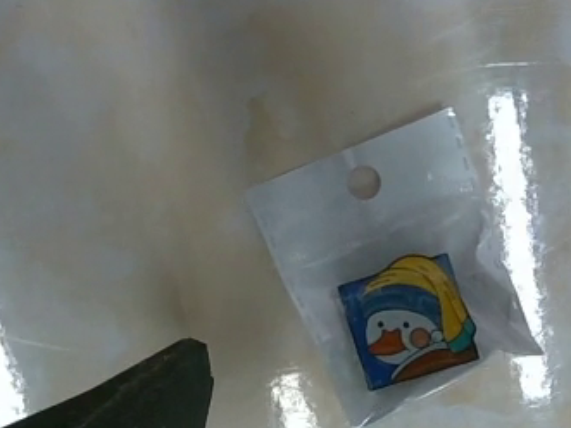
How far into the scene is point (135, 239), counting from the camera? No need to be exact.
About 6in.
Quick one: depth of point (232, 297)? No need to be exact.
About 6in.
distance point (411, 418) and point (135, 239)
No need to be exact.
About 3in.
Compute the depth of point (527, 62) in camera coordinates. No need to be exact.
About 6in.
